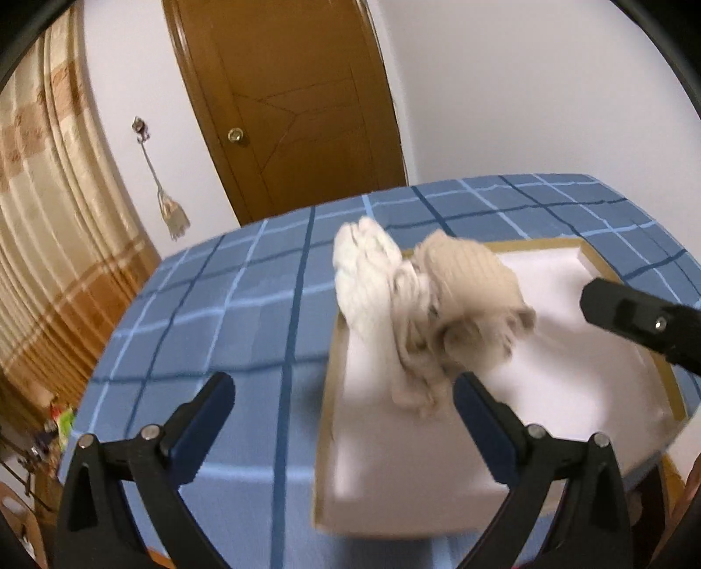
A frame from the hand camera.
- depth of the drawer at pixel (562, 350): 18 cm
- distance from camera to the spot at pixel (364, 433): 18 cm
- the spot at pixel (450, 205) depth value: 41 cm
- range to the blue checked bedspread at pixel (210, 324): 32 cm
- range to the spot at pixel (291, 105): 94 cm
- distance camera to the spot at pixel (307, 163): 113 cm
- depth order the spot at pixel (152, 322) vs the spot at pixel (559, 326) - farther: the spot at pixel (152, 322)
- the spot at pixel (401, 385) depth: 19 cm
